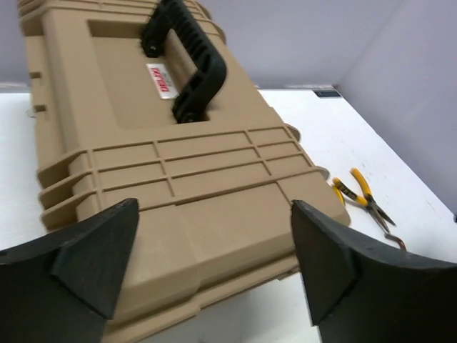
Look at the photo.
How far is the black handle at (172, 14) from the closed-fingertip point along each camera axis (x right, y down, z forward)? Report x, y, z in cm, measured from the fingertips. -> (-4.6, -17.9, 13.4)
